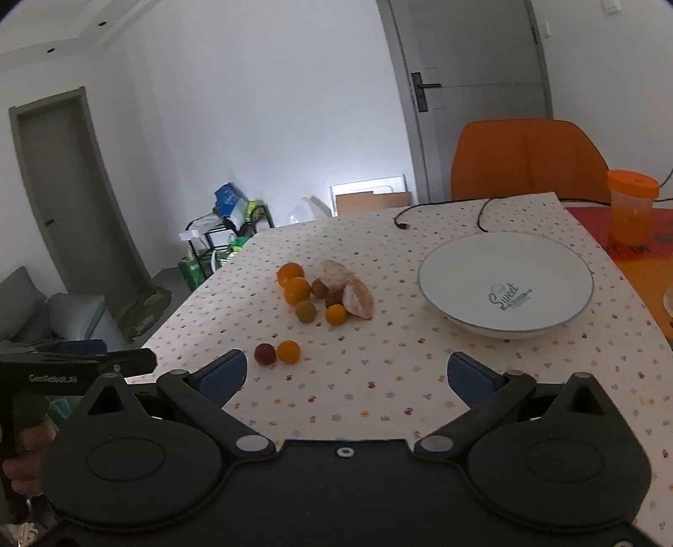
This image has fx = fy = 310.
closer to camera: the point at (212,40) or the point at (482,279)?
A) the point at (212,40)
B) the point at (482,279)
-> B
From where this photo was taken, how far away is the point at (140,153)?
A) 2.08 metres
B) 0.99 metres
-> A
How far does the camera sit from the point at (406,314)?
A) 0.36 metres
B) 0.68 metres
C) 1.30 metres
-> A
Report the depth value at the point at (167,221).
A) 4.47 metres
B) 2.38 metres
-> B
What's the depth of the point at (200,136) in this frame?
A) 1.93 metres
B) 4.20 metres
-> A
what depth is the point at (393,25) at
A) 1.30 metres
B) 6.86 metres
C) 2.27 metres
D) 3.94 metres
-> A
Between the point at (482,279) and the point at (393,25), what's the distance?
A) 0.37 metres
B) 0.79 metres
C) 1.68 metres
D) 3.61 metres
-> C
